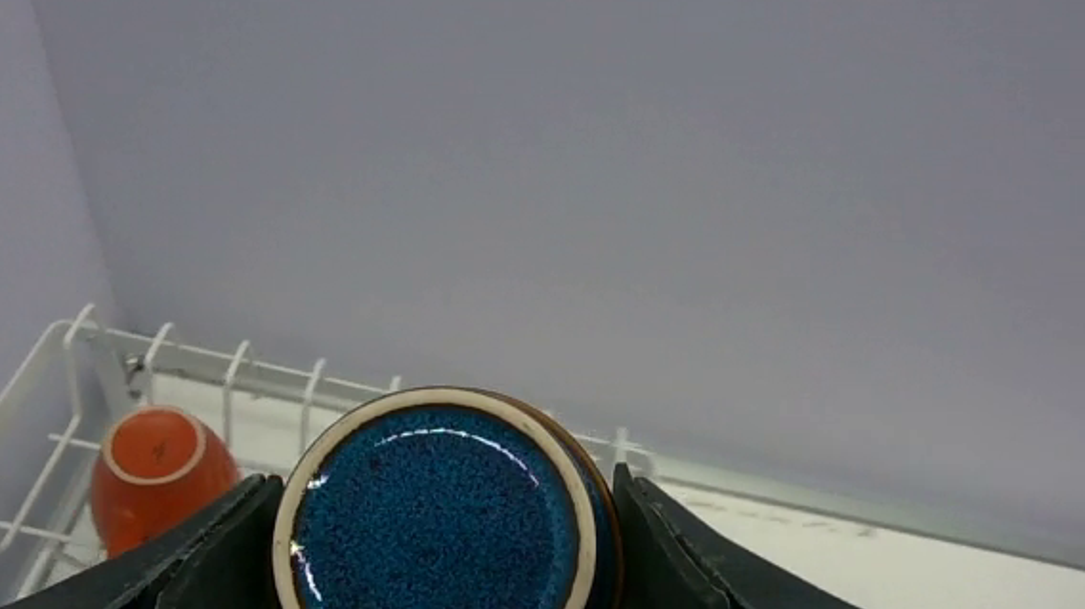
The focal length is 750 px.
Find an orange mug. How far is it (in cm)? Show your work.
Pixel: (161, 466)
Edge pixels: (92, 505), (212, 433)
Size in the image = √((212 − 92)² + (505 − 433)²) = 140 px
True size ≈ 5.4 cm
Depth = focal length × true size / size in the image = 750 × 5.4 / 140 = 28.9 cm
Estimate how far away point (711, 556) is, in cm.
10.0
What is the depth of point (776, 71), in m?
0.397
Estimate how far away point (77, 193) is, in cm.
53.0
